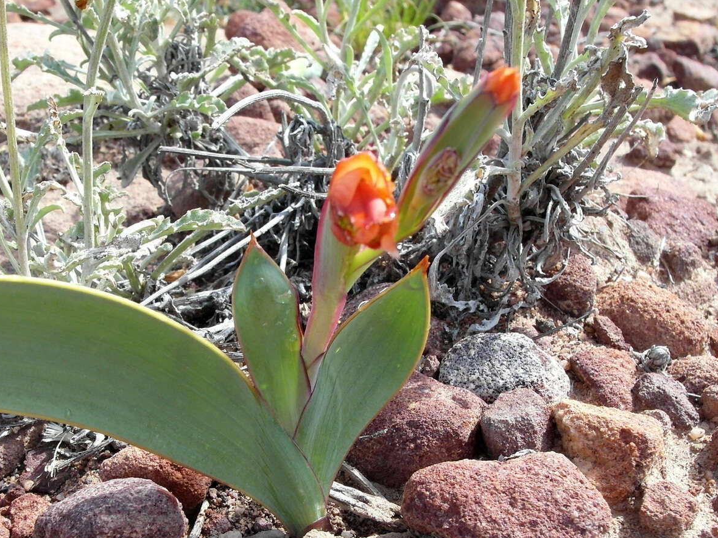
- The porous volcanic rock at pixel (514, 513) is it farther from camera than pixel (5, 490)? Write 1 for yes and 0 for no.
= 0
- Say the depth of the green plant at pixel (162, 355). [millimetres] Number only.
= 249
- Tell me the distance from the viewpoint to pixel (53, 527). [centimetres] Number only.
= 28.5
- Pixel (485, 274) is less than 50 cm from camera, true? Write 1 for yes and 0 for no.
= 1
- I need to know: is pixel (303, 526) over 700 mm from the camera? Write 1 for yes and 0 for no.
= 0
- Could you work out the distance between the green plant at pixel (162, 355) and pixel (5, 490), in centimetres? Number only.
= 10.2
